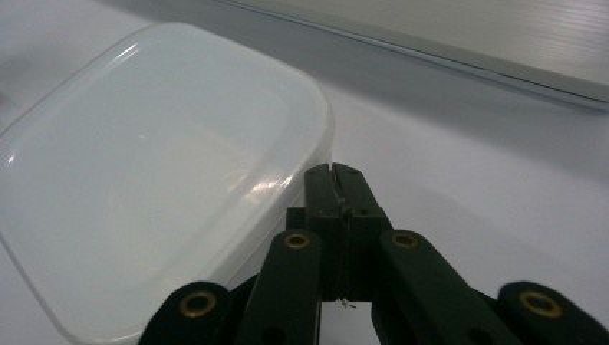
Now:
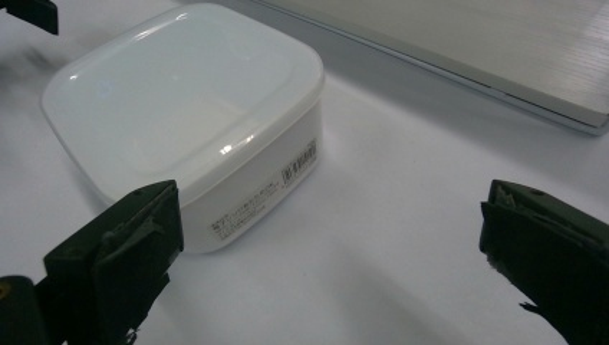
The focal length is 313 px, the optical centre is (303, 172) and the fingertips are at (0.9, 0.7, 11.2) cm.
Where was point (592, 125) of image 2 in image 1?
[603, 101]
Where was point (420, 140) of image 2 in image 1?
[413, 143]
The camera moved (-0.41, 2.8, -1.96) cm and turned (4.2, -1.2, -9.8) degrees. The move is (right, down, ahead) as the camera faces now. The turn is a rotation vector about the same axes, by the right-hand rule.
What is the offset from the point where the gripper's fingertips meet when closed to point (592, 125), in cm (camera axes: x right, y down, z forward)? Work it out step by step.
Same point in image 1: (603, 101)
Lens distortion: small
Without the rotation = (603, 101) rotated by (-4.2, 1.2, 9.8) degrees = (619, 176)
Disparity in y = 176 - 125 = 51 px
Pixels from centre = 176 - 172 = 4 px
Depth = (focal length * move down - pixels from centre * move ahead) / disparity = (313 * 2.8 - 4 * (-1.96)) / 51 = (876.4 - (-7.84)) / 51 = 884.24 / 51 = 17.3 cm
Right of the camera = (x - centre x) * depth / focal length = (592 - 303) * 17.3 / 313 = 16.0 cm
Down from the camera = (y - centre y) * depth / focal length = (125 - 172) * 17.3 / 313 = -2.6 cm
Offset = (right, down, depth) - fingertips = (16.0, -2.6, 17.3) - (0.9, 0.7, 11.2) = (15.1, -3.3, 6.1) cm
Between the fingers? no
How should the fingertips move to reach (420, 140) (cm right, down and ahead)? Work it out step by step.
Same point in image 1: (413, 143)
Lens distortion: small
Without the rotation = (413, 143) rotated by (-4.2, 1.2, 9.8) degrees = (422, 186)
Disparity in y = 186 - 140 = 46 px
Pixels from centre = 186 - 172 = 14 px
Depth = (focal length * move down - pixels from centre * move ahead) / disparity = (313 * 2.8 - 14 * (-1.96)) / 46 = (876.4 - (-27.44)) / 46 = 903.84 / 46 = 19.6 cm
Right of the camera = (x - centre x) * depth / focal length = (420 - 303) * 19.6 / 313 = 7.3 cm
Down from the camera = (y - centre y) * depth / focal length = (140 - 172) * 19.6 / 313 = -2.0 cm
Offset = (right, down, depth) - fingertips = (7.3, -2.0, 19.6) - (0.9, 0.7, 11.2) = (6.4, -2.7, 8.4) cm
Between the fingers? no
